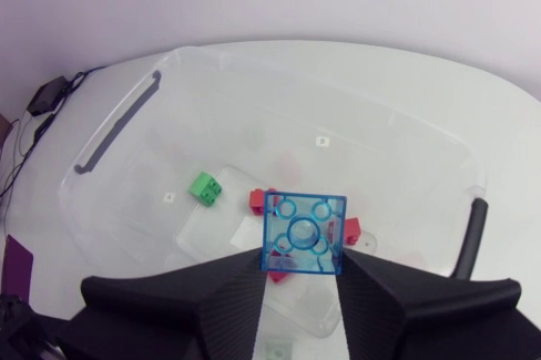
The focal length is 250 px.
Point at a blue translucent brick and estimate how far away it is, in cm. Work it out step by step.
Pixel: (304, 217)
Endpoints: (264, 230), (343, 235)
Apparent span = sqrt((343 - 264)^2 + (235 - 230)^2) = 79 px
True span ≈ 3.1 cm
Depth = focal length * true span / apparent span = 250 * 3.1 / 79 = 9.8 cm
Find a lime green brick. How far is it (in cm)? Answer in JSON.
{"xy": [205, 188], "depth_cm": 29.2}
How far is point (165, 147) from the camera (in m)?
0.36
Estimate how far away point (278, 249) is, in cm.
9.7
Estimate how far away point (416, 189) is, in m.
0.31
